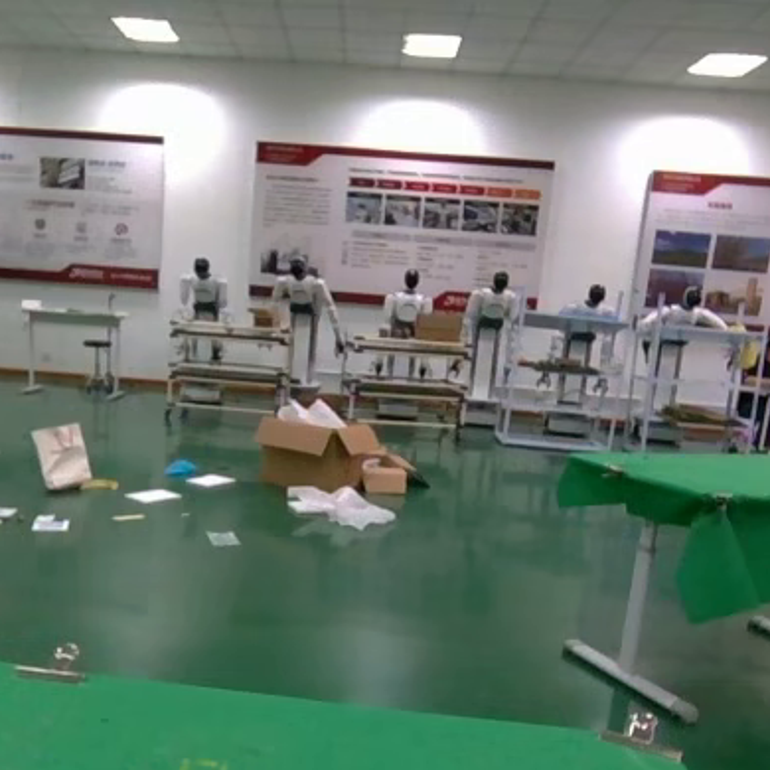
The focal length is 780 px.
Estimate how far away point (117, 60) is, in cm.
686.3
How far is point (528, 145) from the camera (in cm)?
670.2
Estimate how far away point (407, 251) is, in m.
7.008
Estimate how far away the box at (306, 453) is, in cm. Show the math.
True size ≈ 58.6 cm
Endpoints: (264, 450), (362, 459)
Apparent size = √((362 - 264)² + (459 - 450)²) = 98 px
Depth = focal length × true size / apparent size = 780 × 58.6 / 98 = 466.4 cm
